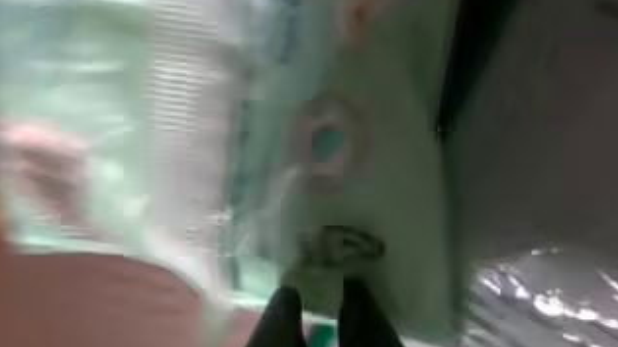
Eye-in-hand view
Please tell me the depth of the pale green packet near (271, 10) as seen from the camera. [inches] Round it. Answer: 3
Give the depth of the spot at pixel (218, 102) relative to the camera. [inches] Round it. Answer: 4
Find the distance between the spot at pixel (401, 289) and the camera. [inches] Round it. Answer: 4
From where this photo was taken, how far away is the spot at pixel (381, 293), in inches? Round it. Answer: 4
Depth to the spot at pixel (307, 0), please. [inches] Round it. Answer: 3
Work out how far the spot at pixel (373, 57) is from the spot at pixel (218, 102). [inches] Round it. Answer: 1
